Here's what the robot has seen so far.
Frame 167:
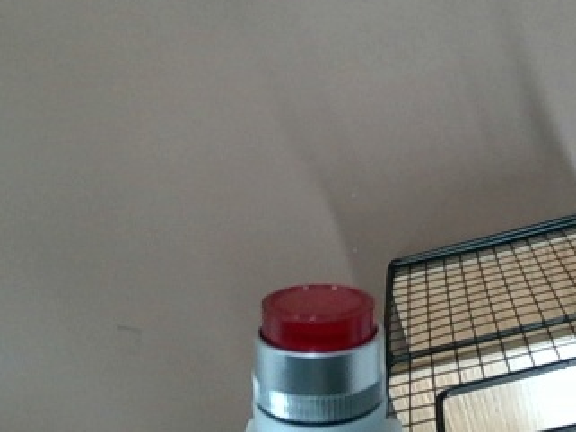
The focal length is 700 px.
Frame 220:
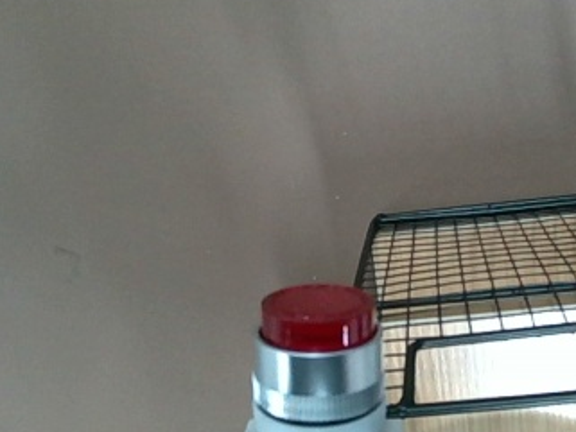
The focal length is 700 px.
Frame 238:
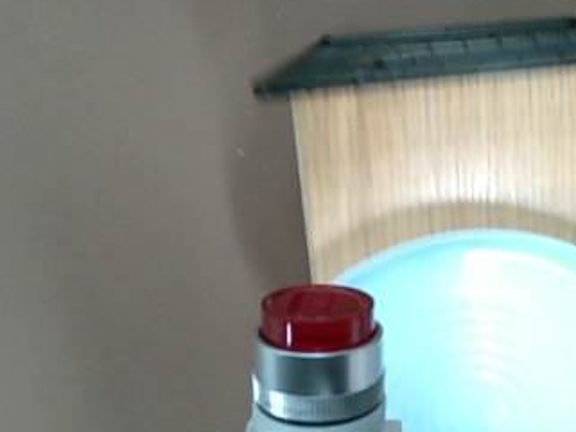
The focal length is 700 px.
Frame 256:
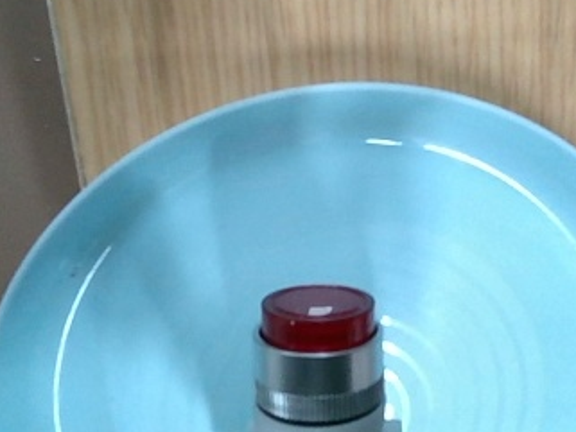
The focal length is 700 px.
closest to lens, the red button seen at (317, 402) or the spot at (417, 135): the red button seen at (317, 402)
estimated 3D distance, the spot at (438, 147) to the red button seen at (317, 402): 6.9 centimetres
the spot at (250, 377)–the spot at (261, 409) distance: 4.8 centimetres
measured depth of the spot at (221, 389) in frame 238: 48.4 centimetres
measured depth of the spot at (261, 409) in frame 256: 13.8 centimetres
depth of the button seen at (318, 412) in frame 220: 13.4 centimetres
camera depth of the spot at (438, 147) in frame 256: 16.5 centimetres
